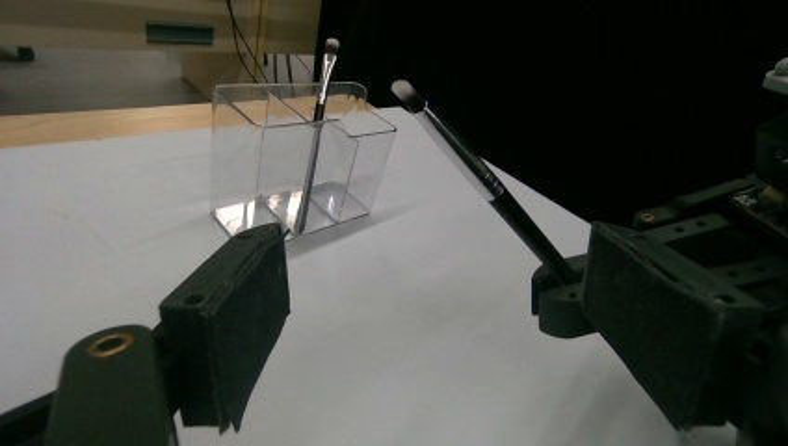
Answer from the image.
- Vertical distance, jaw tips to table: 141 mm.
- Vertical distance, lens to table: 207 mm.
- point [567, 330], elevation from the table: 103 mm.
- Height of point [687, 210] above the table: 146 mm.
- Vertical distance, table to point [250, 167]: 70 mm.
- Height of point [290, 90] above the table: 96 mm.
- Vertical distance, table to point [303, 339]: 0 mm.
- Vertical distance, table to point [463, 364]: 0 mm.
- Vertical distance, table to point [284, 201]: 41 mm.
